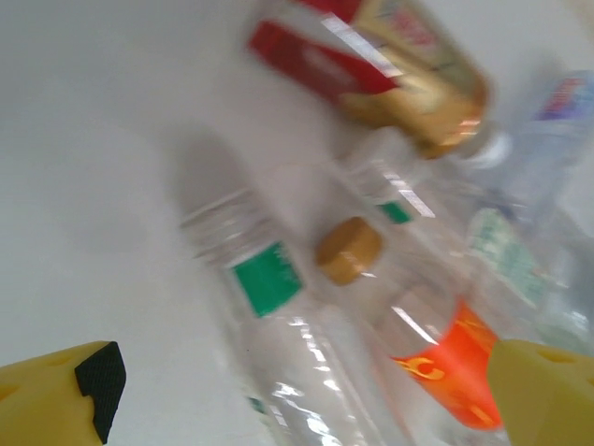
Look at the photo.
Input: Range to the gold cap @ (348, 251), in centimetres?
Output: 19.6 centimetres, roughly.
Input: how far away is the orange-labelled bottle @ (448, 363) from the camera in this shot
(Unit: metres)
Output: It's about 0.204 metres away.
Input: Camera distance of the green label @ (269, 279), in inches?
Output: I'd say 6.6 inches.
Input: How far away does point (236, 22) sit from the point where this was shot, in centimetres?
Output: Depth: 21.6 centimetres.
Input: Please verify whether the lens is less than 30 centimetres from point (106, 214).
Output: Yes.
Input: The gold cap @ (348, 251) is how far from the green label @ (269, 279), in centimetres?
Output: I'd say 5.0 centimetres.
